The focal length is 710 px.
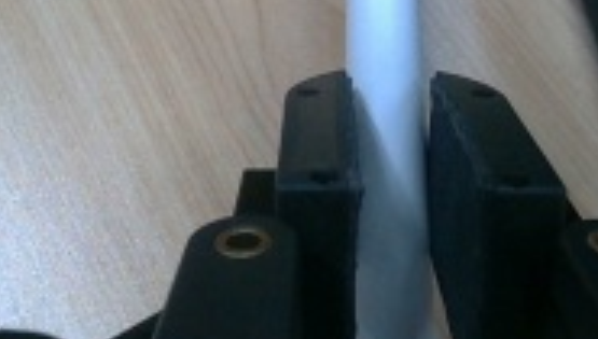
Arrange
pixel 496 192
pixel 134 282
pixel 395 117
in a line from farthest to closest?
pixel 134 282 > pixel 395 117 > pixel 496 192

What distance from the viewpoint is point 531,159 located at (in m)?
0.080

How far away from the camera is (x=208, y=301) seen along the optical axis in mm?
66

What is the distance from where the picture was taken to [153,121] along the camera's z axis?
0.459 feet

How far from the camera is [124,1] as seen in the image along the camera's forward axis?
0.490ft

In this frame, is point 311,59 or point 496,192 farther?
point 311,59

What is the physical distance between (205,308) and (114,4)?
0.332ft

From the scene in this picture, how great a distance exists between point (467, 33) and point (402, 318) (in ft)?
0.242

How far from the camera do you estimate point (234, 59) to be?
0.145m

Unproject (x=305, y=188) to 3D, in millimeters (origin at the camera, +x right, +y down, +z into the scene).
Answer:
(1, 2, 77)

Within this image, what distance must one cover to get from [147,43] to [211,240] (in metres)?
0.082

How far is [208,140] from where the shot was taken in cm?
13.9

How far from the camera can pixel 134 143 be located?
13.8cm

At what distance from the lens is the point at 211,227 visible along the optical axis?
7.7cm

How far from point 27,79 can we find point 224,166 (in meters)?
0.045

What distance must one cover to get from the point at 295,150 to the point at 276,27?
0.069 meters

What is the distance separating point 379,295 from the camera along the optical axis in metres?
0.097

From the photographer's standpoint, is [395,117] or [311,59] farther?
[311,59]

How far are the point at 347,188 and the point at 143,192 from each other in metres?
0.068

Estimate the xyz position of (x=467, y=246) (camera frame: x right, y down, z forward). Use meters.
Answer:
(0.019, 0.009, 0.082)

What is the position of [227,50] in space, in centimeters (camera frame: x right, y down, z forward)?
(-1.5, -2.5, 14.5)

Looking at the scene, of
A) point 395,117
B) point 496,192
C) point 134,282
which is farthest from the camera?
point 134,282

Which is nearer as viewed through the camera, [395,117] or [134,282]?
[395,117]
